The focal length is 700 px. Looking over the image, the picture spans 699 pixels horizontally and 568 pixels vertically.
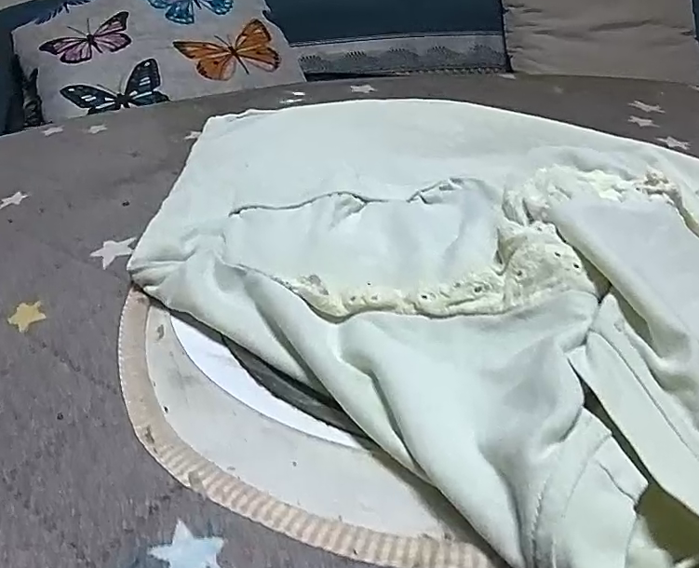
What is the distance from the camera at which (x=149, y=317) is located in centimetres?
28.0

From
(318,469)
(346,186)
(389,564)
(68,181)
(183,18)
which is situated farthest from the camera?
(183,18)

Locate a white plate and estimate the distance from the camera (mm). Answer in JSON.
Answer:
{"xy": [211, 358], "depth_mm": 254}

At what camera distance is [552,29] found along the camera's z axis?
5.689 feet

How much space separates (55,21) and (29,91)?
18.9 cm

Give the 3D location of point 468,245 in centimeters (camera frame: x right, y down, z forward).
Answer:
(4.6, -1.6, 26.8)

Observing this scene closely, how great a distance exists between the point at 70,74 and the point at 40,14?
30.4 cm

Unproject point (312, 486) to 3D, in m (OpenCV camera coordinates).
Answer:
(-0.011, 0.059, 0.196)

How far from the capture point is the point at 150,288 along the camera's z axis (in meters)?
0.293

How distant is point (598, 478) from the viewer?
0.163 m

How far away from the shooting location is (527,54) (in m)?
1.779

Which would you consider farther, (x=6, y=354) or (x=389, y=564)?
(x=6, y=354)

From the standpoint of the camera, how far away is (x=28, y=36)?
155.1 centimetres

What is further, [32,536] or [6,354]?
[6,354]

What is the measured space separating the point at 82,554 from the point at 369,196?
228mm

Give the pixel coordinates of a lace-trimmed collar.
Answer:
[470,302]

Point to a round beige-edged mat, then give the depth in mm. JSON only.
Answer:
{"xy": [248, 507], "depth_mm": 188}

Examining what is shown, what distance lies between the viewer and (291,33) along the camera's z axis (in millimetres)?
1811

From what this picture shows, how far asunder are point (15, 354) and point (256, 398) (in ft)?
0.371

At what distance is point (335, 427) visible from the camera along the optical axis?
21.8cm
